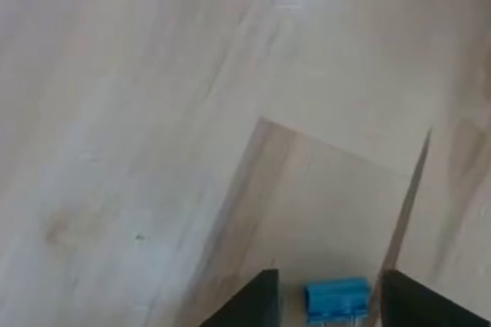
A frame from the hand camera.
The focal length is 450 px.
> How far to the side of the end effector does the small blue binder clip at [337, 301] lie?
I'd say 0.1 cm left.
